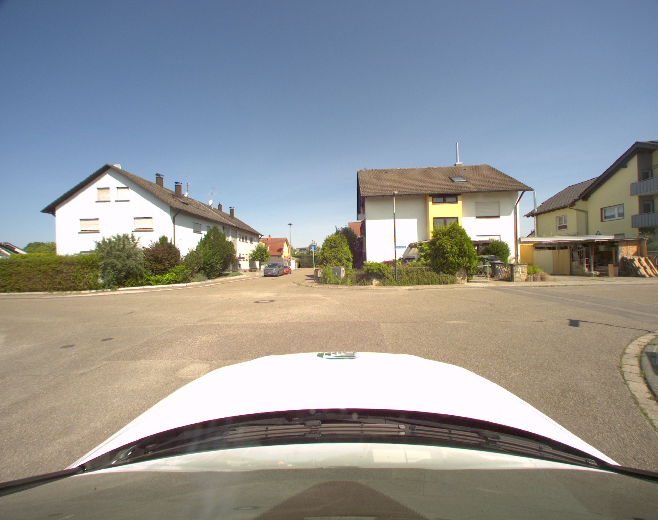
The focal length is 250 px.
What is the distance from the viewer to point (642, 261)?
14743 mm

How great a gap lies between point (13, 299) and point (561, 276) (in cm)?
3164

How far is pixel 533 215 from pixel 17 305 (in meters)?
45.7

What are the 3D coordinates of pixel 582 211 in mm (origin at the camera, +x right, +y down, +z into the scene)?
(26659, -4971, 26316)

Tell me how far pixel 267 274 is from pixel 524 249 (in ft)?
90.0

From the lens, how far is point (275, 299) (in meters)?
9.86

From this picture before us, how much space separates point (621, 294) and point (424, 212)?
13396 mm

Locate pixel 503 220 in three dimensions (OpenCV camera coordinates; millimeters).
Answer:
(14147, -3090, 20480)

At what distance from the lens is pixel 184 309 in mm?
8393

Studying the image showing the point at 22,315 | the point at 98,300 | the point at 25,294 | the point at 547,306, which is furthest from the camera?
the point at 25,294

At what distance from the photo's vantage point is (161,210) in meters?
21.2

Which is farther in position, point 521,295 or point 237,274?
point 237,274

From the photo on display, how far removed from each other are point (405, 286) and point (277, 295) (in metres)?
6.65

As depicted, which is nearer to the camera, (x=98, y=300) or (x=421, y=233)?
(x=98, y=300)

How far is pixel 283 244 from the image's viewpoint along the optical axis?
62803 millimetres

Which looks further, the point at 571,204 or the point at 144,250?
the point at 571,204

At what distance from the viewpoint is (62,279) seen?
14.7 metres

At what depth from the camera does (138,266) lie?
54.3 feet

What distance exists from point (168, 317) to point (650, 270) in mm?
24576

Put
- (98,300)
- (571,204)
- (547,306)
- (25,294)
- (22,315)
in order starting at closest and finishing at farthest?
(547,306), (22,315), (98,300), (25,294), (571,204)

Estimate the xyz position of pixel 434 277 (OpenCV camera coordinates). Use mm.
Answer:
(5658, 1067, 13792)

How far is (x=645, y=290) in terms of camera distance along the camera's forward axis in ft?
32.1

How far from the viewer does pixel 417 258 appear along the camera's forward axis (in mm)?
20972
